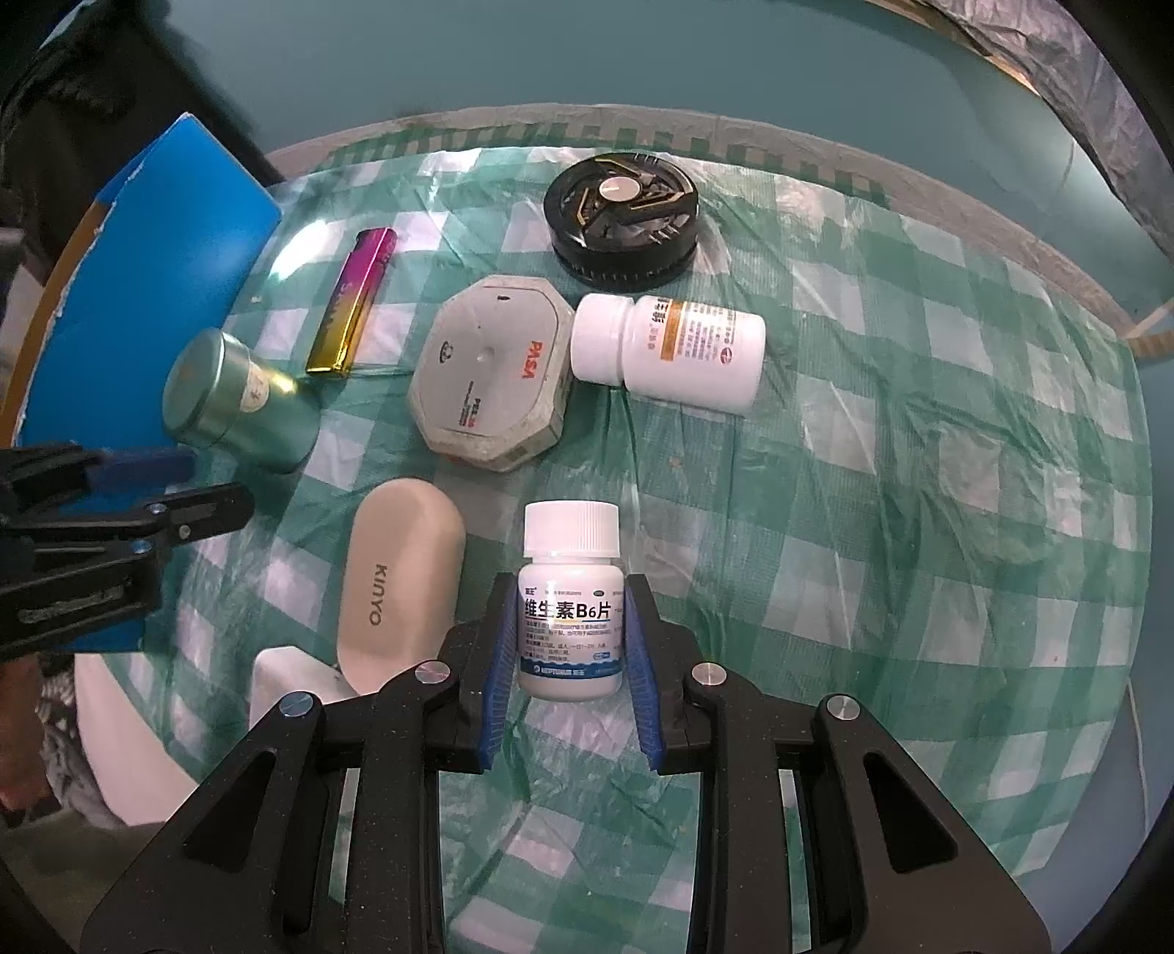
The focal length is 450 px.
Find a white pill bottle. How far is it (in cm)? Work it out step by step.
Position in the image: (572, 584)
Edges: (519, 601), (622, 601)
Size in pixels = 622 − 519 = 103 px
Real size ≈ 2.5 cm
Depth = focal length × real size ÷ size in pixels = 450 × 2.5 ÷ 103 = 10.9 cm
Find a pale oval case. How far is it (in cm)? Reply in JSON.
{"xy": [405, 555], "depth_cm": 12.6}
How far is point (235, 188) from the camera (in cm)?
17.5
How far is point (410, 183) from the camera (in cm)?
19.9
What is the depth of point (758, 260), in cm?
15.4
